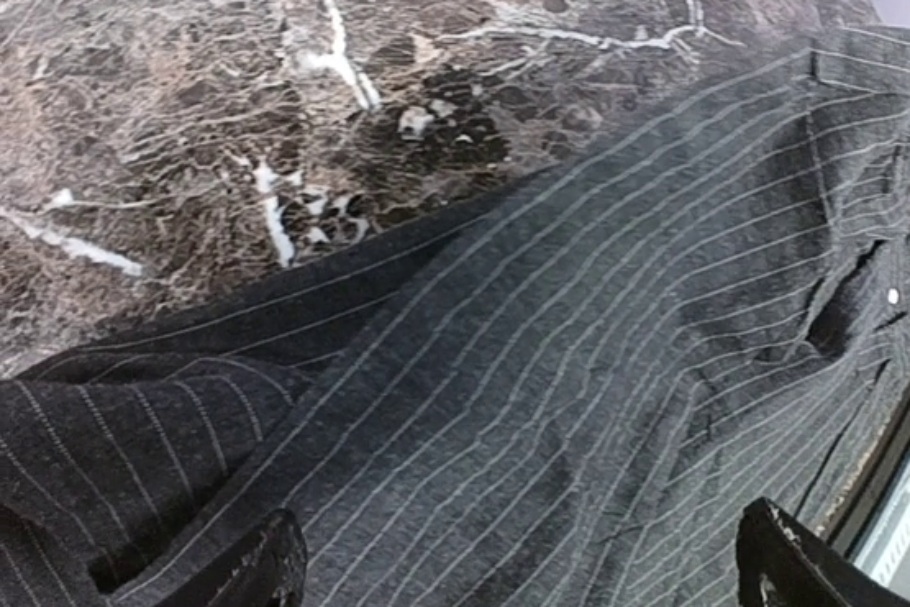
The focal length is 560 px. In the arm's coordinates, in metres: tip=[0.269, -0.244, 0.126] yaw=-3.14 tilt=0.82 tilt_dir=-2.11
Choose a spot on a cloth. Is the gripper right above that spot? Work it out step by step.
Cloth: at (518, 409)
Where the gripper would land: (398, 480)
Error right in the picture ≈ 0.043 m
Error up in the picture ≈ 0.022 m
Picture right, in the arm's axes = (cos(yaw), sin(yaw)) = (cos(-3.14), sin(-3.14)) = (-1.000, -0.002)
Picture up, in the arm's axes = (-sin(yaw), cos(yaw)) = (0.002, -1.000)
Move = error right × picture right + error up × picture up = 0.043 × (-1.000, -0.002) + 0.022 × (0.002, -1.000) = (-0.043, -0.022) m
New position = tip + move = (0.269, -0.244) + (-0.043, -0.022) = (0.226, -0.266) m
Distance to move = √((-0.043)² + (-0.022)²) = 0.048 m
Lined up (within 0.02 m)? 0.048 ≥ 0.02, so no
